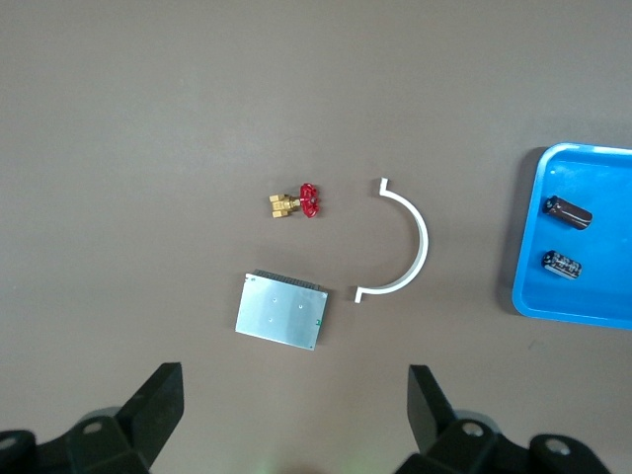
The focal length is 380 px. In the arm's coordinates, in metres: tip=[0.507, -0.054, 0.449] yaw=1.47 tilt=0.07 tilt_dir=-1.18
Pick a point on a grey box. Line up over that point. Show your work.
Grey box: pixel (281, 308)
Spot straight below the gripper: (329, 245)
Error right in the picture: about -0.074 m
Error up in the picture: about -0.094 m
Picture right, in the arm's axes = (cos(yaw), sin(yaw)) = (cos(1.47), sin(1.47)) = (0.101, 0.995)
Picture up, in the arm's axes = (-sin(yaw), cos(yaw)) = (-0.995, 0.101)
Move = error right * picture right + error up * picture up = -0.074 * (0.101, 0.995) + (-0.094) * (-0.995, 0.101) = (0.086, -0.083) m
Goal = tip + move = (0.507, -0.054) + (0.086, -0.083) = (0.593, -0.137) m
Distance to move = sqrt(0.086^2 + (-0.083)^2) = 0.120 m
Lined up before the move (within 0.02 m)? 0.120 >= 0.02, so no
